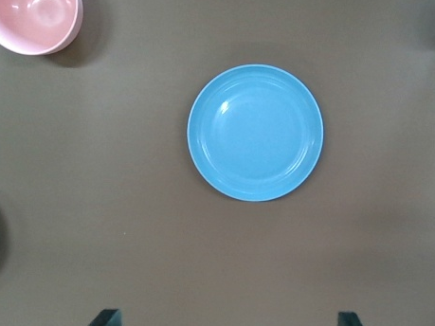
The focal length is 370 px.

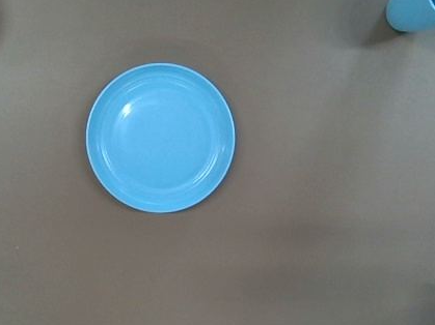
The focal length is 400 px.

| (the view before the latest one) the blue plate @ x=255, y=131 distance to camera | 55.4 cm. |
